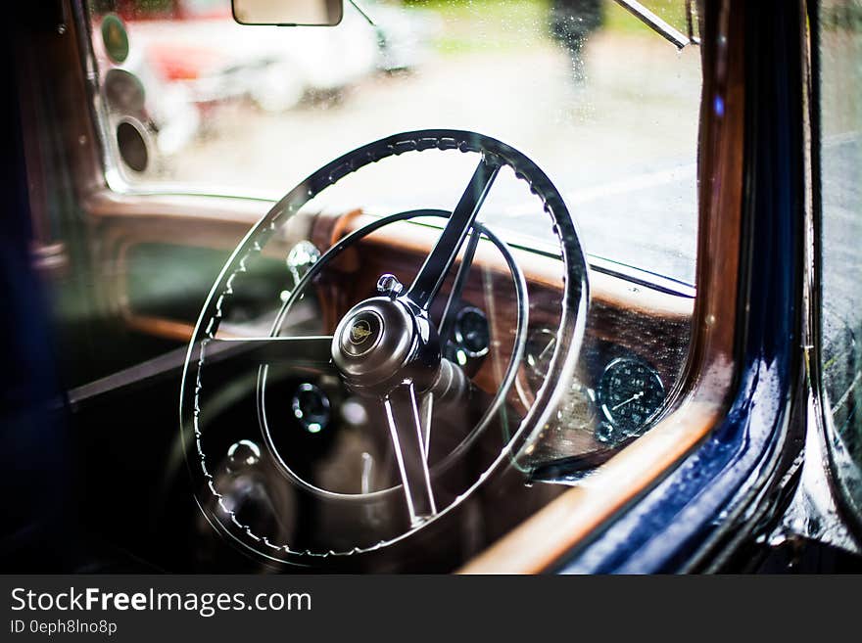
does the horn button sit closer to the lens than the surface at 501,319 does
Yes
need distance the steering wheel spoke at 454,235 to the horn button at 385,345
(Unit: m)
0.14
For the log: distance between the surface at 9,126 and the surface at 501,319? (Unit: m)
0.56
